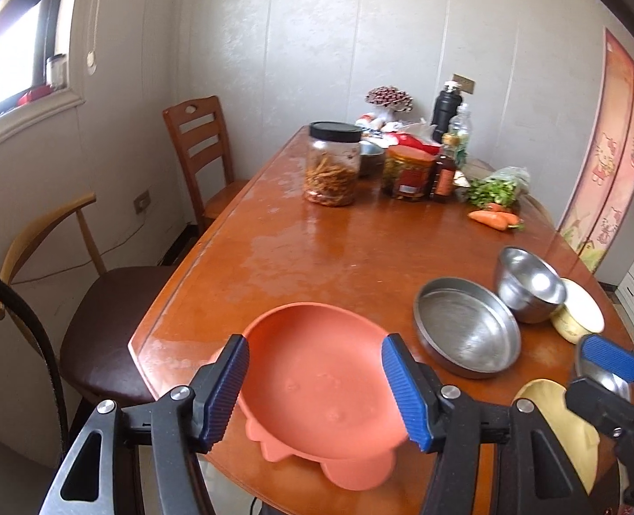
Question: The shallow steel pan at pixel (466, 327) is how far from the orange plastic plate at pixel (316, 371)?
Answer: Roughly 0.184m

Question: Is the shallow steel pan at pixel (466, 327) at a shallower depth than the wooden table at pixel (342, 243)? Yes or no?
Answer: Yes

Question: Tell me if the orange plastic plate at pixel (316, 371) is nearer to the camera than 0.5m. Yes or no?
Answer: Yes

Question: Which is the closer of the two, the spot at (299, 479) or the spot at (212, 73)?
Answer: The spot at (299, 479)

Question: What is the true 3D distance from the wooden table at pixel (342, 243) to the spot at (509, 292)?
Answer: Roughly 0.238m

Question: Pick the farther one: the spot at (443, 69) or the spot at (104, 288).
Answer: The spot at (443, 69)

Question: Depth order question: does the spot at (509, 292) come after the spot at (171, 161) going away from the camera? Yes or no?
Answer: No

